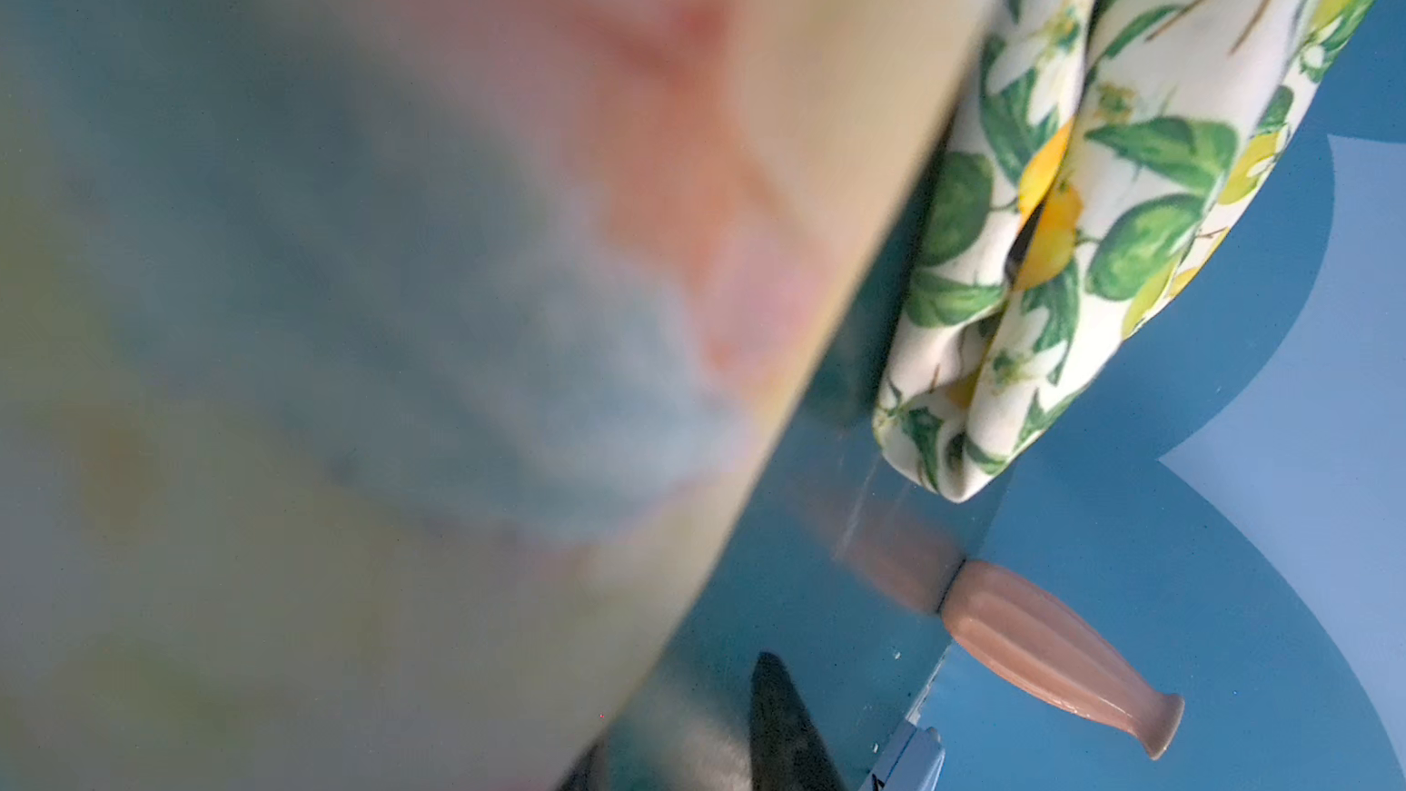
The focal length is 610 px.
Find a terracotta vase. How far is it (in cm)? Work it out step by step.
Location: (1033, 641)
Endpoints: (1040, 698), (1084, 623)
Size in the image = sqrt((1084 - 1040)**2 + (698 - 623)**2) = 87 px
True size ~ 5.2 cm
Distance from the camera = focal length * true size / size in the image = 610 * 5.2 / 87 = 36.5 cm
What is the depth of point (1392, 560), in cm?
37.5
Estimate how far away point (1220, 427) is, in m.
0.414
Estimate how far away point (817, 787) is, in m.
0.067
